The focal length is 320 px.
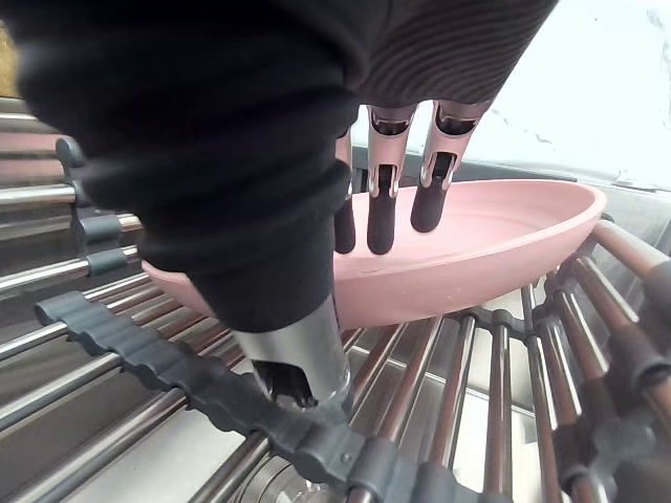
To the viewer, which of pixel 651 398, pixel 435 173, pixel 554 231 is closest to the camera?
pixel 651 398

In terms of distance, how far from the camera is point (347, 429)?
9.6 centimetres

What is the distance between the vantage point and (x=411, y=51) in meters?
0.060

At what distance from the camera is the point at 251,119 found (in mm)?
44

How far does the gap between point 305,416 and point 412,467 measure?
0.111 ft

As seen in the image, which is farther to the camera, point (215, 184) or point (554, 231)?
point (554, 231)

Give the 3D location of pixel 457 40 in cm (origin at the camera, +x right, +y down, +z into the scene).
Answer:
(2.3, -3.9, 5.5)

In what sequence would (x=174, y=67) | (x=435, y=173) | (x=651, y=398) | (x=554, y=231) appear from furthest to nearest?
(x=435, y=173)
(x=554, y=231)
(x=651, y=398)
(x=174, y=67)

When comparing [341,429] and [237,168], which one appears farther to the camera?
[341,429]

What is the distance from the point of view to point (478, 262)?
0.282ft

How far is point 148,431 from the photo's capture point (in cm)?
10.9

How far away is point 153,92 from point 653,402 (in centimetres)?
11.0

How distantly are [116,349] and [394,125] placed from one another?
0.140 meters

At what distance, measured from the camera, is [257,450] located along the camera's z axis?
94 millimetres

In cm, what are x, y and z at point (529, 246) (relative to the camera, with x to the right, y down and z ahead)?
(5.6, -0.5, 8.7)

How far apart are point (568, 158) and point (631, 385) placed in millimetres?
384

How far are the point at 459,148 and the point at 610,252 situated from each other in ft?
0.191

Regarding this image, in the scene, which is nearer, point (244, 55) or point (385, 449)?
point (244, 55)

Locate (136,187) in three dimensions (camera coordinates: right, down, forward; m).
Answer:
(-0.027, -0.011, 0.045)

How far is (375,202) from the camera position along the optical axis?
150 mm

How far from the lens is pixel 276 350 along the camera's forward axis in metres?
0.071

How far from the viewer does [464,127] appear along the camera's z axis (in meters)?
0.095
